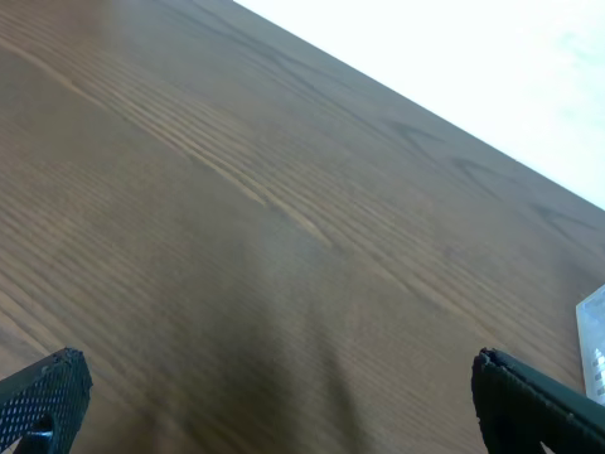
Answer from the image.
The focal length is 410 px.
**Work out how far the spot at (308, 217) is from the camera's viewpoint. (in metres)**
0.341 m

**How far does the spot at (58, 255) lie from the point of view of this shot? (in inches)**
9.2 in

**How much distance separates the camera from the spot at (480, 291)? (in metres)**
0.363 m

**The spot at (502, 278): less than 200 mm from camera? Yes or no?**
no

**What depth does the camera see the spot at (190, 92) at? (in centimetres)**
39.8 cm

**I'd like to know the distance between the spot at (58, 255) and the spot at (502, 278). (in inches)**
14.4 in

